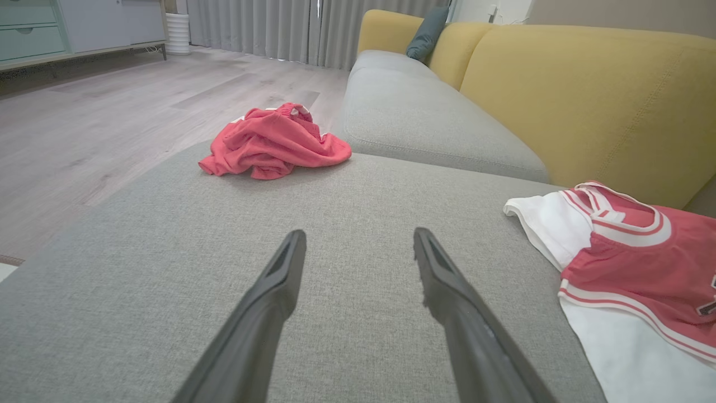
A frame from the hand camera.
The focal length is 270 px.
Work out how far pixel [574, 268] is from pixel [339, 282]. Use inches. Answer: 8.3 in or so.
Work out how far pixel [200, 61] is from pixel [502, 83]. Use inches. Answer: 110.5 in or so.
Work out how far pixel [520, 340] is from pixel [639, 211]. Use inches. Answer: 7.3 in or so.
